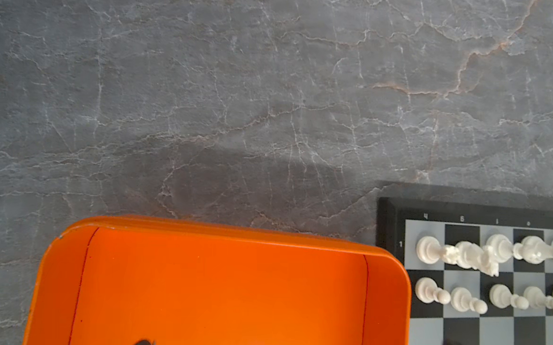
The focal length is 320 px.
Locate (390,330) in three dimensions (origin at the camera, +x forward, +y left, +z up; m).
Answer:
(0.186, -0.069, -0.089)

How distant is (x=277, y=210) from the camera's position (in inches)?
8.77

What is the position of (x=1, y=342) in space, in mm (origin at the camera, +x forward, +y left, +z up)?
(189, 152, -89)

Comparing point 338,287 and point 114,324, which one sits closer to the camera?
point 114,324

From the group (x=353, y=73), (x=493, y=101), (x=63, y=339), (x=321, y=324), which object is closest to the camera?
(x=63, y=339)

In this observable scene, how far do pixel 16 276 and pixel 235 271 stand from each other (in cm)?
12.2

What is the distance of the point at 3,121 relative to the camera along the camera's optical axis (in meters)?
0.199

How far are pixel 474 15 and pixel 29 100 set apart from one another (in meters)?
0.340

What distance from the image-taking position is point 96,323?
0.195 meters

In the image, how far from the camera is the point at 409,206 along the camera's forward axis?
0.733 feet

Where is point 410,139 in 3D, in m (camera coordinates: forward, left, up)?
(0.246, -0.108, 0.025)

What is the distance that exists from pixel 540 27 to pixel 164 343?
396 millimetres

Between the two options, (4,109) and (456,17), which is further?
(456,17)

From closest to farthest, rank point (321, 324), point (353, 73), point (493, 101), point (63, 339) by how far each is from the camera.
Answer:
point (63, 339) < point (321, 324) < point (353, 73) < point (493, 101)

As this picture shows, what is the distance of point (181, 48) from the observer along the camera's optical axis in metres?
0.221

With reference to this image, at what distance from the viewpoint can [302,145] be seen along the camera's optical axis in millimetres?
230

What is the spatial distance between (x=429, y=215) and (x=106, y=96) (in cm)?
23.1

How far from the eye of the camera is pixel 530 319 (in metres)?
0.233

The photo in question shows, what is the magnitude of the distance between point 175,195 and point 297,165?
84 millimetres

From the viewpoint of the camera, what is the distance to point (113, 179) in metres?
0.207

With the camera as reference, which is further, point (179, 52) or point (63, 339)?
point (179, 52)

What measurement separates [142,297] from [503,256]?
0.249 meters

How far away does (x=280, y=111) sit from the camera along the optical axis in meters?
0.229
